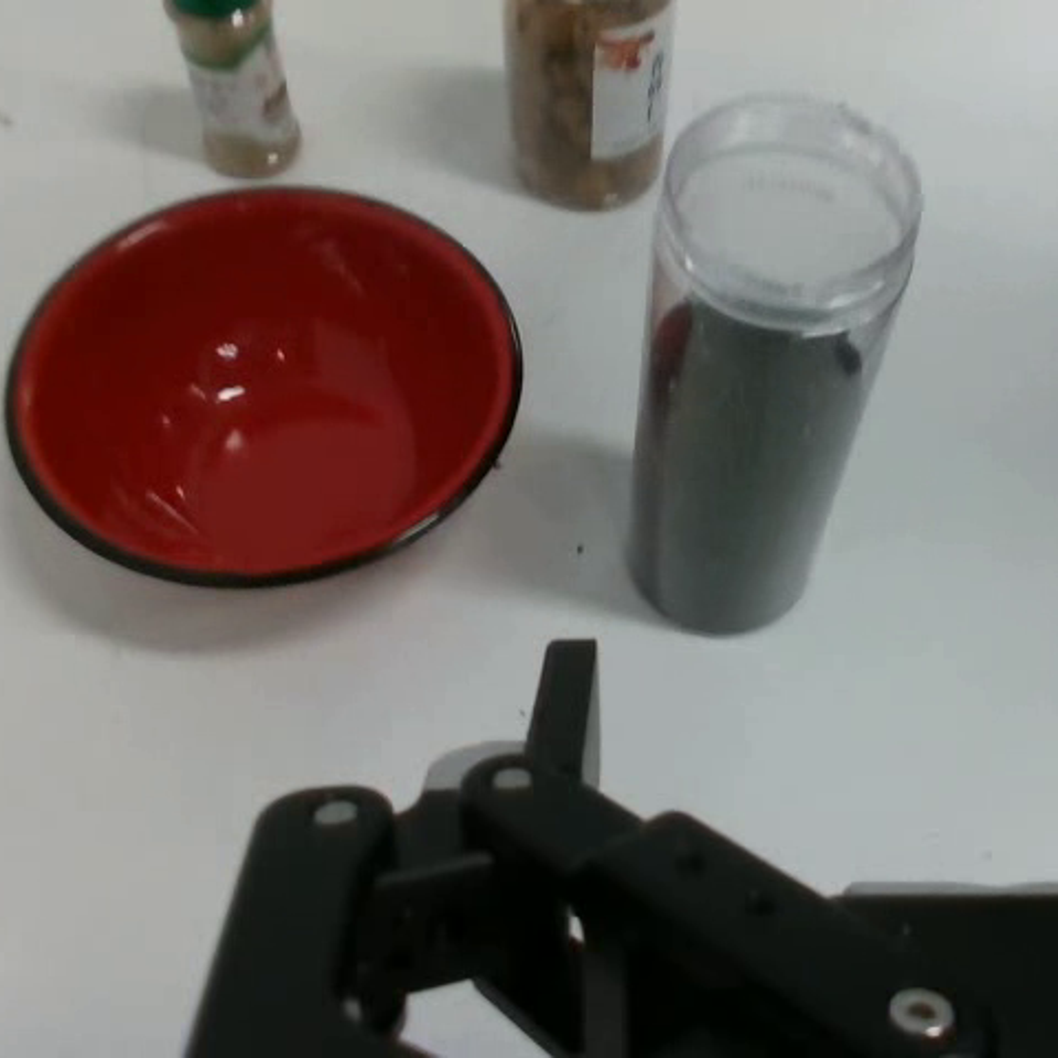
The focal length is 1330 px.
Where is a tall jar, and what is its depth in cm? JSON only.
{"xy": [765, 375], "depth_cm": 32.4}
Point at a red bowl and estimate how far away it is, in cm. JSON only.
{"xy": [258, 384], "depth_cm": 47.7}
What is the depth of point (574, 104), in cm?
49.7
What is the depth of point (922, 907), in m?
0.116
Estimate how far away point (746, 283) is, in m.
0.301
